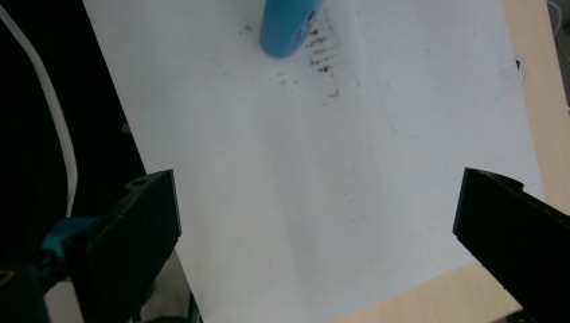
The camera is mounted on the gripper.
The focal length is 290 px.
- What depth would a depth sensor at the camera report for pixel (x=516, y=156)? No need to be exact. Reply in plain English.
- The depth is 0.41 m.
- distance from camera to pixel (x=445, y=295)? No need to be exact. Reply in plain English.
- I'd estimate 0.41 m.
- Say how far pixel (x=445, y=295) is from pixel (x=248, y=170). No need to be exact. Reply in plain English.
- About 0.33 m apart.
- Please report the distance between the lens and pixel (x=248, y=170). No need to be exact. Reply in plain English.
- Somewhere near 0.35 m.
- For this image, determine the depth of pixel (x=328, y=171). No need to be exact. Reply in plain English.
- Approximately 0.37 m.
